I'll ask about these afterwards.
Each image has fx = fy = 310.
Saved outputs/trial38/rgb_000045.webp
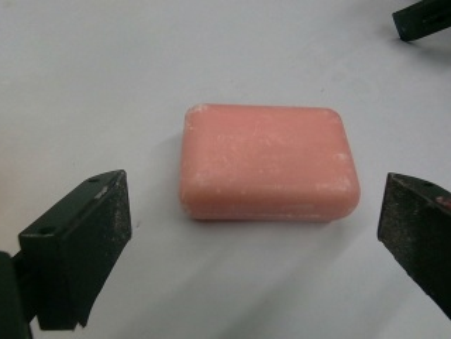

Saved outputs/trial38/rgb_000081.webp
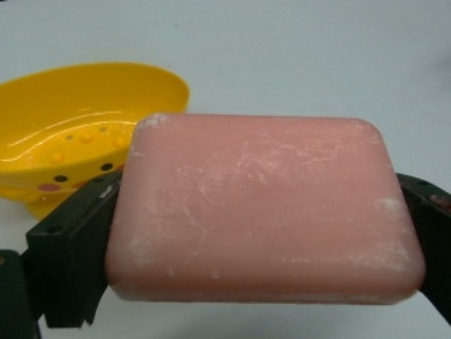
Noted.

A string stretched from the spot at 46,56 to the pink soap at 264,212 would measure 0.286 m.
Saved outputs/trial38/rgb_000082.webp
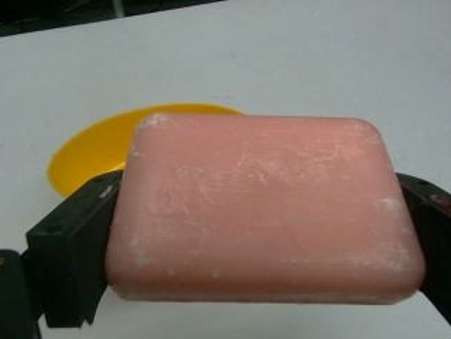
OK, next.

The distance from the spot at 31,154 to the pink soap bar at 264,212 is 0.233 m.
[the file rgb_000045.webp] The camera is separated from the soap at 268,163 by 0.128 m.
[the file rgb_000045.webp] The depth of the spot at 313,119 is 0.142 m.
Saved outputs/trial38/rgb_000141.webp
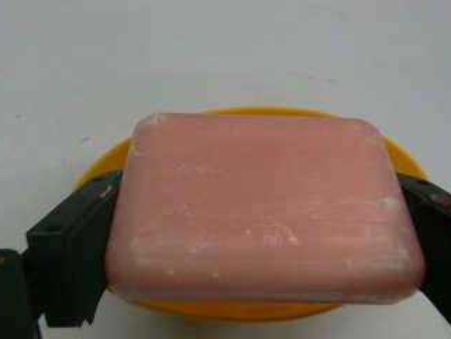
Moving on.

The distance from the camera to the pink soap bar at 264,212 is 0.073 m.
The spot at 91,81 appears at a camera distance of 0.193 m.
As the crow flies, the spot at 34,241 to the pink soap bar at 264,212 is 0.049 m.
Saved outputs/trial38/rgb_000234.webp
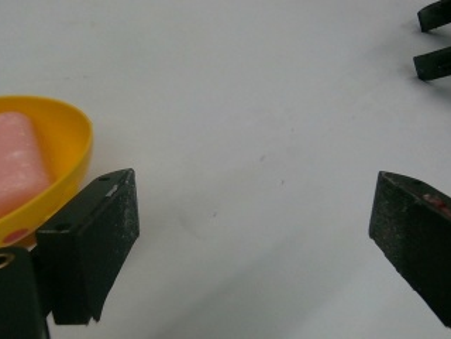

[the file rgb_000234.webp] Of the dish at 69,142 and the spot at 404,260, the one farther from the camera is the dish at 69,142.
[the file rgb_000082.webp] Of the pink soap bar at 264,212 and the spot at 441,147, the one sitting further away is the spot at 441,147.
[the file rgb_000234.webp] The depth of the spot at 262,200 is 0.196 m.
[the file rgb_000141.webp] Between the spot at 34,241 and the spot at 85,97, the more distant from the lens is the spot at 85,97.
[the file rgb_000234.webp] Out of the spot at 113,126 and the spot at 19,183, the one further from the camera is the spot at 113,126.
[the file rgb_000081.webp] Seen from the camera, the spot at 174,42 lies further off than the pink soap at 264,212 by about 0.223 m.
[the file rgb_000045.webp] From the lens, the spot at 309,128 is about 0.139 m away.
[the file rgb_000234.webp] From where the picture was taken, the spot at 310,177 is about 0.208 m away.
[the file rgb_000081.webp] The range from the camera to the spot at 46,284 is 0.063 m.
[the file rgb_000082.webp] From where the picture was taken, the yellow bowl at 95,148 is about 0.190 m away.
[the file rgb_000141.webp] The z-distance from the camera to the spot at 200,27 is 0.220 m.
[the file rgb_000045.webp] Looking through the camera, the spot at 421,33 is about 0.214 m away.
